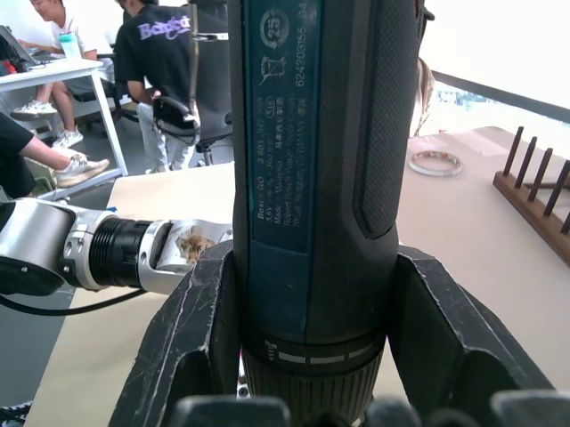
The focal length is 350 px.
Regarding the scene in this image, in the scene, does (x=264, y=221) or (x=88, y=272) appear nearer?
(x=264, y=221)

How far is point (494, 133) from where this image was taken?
72.2 centimetres

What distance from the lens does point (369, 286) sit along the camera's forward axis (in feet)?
0.239

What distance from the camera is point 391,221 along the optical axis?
0.233 feet

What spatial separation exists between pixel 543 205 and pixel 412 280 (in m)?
0.516

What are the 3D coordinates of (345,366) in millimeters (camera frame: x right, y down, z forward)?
(13, 35, 78)

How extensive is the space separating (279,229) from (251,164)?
0.013m

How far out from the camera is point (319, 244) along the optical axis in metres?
0.066

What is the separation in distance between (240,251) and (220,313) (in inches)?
0.57

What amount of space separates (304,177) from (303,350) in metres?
0.039

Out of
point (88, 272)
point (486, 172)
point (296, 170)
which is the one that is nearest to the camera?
point (296, 170)

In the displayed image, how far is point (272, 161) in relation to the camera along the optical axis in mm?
64

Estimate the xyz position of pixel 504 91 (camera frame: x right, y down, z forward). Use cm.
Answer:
(51.8, -28.5, 83.3)

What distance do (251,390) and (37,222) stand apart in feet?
0.932

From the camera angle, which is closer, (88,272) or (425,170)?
(88,272)

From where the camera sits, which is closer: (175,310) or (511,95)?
(175,310)

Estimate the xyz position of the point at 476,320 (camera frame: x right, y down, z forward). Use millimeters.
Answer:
(33, 20, 62)

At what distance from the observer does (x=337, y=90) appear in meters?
0.059

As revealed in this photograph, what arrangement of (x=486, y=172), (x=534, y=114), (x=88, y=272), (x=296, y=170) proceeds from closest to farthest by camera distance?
(x=296, y=170), (x=88, y=272), (x=486, y=172), (x=534, y=114)

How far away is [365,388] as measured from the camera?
86mm

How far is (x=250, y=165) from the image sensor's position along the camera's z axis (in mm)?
66

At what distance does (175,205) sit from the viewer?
0.542m
